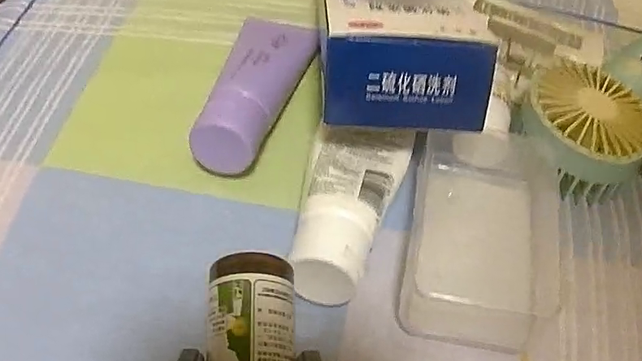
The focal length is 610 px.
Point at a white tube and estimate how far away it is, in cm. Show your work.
Position in the image: (345, 206)
Edge pixels: (301, 201), (381, 222)
Size in the image = √((381 − 301)² + (222 − 201)²) = 83 px
Real size ≈ 3.1 cm
Depth = focal length × real size ÷ size in the image = 610 × 3.1 ÷ 83 = 22.8 cm
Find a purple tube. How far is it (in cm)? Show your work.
Position in the image: (248, 96)
Edge pixels: (217, 78), (282, 110)
Size in the image = √((282 − 217)² + (110 − 78)²) = 72 px
Real size ≈ 3.2 cm
Depth = focal length × real size ÷ size in the image = 610 × 3.2 ÷ 72 = 27.1 cm
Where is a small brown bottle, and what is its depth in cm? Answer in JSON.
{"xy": [251, 344], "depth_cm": 14.4}
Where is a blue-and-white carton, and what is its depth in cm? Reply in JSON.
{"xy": [410, 62], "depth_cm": 21.0}
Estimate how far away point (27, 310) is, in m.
0.230
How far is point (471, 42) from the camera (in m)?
0.205
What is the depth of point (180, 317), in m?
0.226
